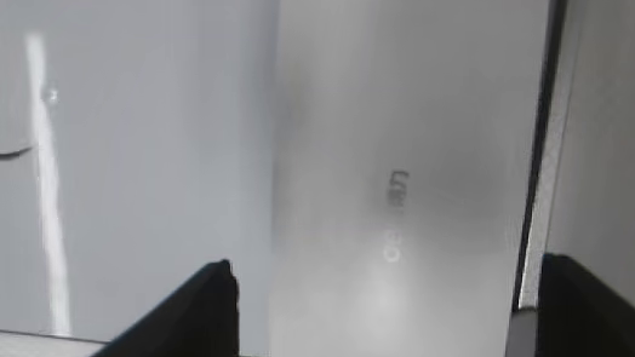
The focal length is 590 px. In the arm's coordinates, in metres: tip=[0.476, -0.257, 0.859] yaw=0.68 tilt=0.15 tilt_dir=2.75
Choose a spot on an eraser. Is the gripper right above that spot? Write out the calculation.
Eraser: pixel (406, 173)
Spot straight below the gripper: (391, 238)
Error right in the picture ~ 0.003 m
Error up in the picture ~ 0.017 m
Picture right, in the arm's axes = (cos(yaw), sin(yaw)) = (cos(0.68), sin(0.68)) = (0.778, 0.629)
Picture up, in the arm's axes = (-sin(yaw), cos(yaw)) = (-0.629, 0.778)
Move = error right * picture right + error up * picture up = 0.003 * (0.778, 0.629) + 0.017 * (-0.629, 0.778) = (-0.008, 0.015) m
Target = tip + move = (0.476, -0.257) + (-0.008, 0.015) = (0.468, -0.242) m
Distance to move = sqrt((-0.008)**2 + 0.015**2) = 0.017 m
Lined up (within 0.02 m)? 0.017 < 0.02, so yes
